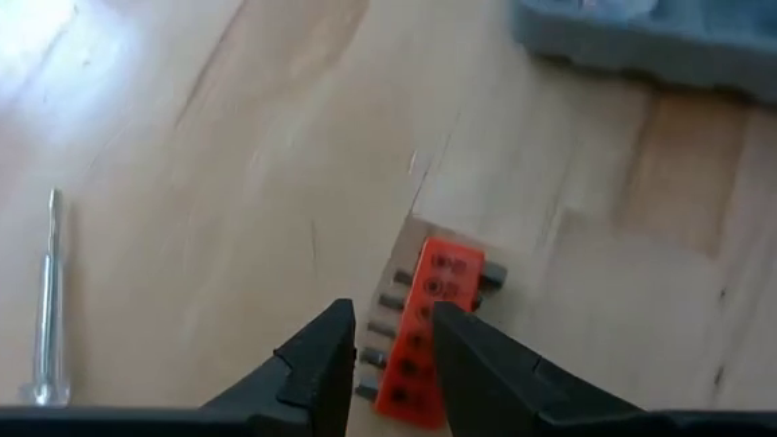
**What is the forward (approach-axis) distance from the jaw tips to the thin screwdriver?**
1.0 in

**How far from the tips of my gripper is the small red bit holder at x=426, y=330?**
0.3 in

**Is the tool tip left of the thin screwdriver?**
No

